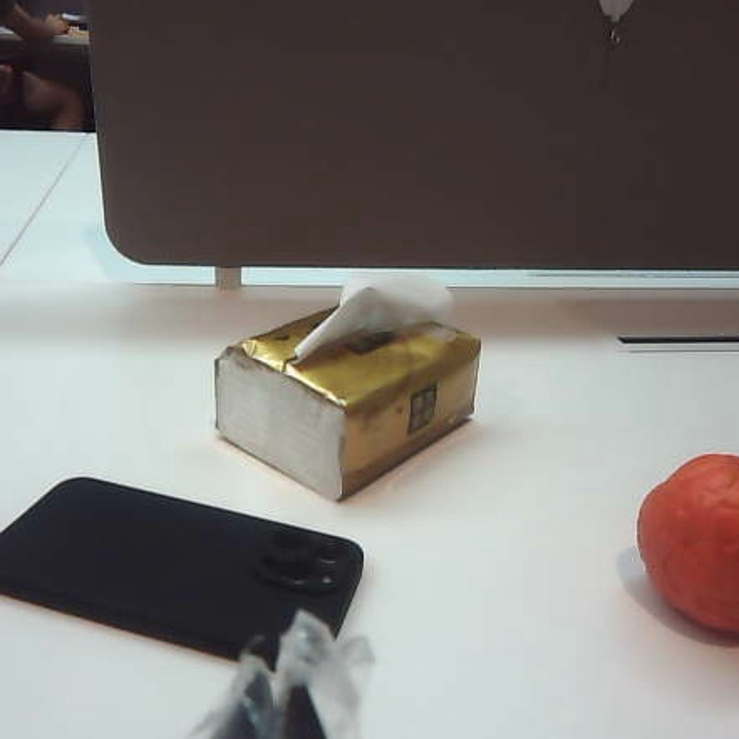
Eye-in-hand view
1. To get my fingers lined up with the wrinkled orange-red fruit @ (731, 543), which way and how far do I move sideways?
About 16 cm right.
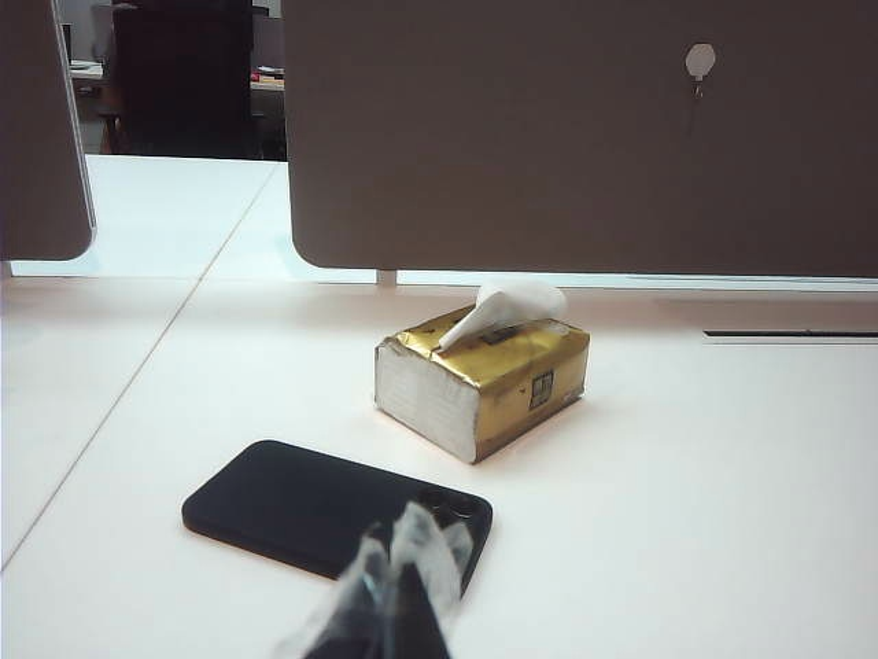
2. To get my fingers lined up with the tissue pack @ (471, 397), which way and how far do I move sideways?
About 2 cm right.
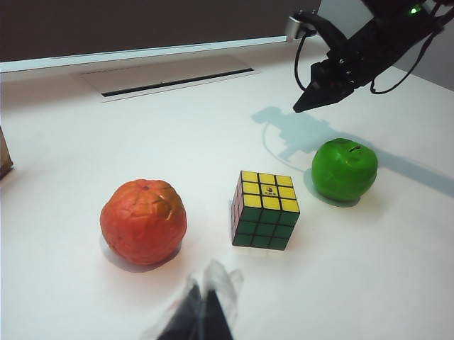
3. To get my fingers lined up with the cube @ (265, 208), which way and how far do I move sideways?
About 4 cm right.
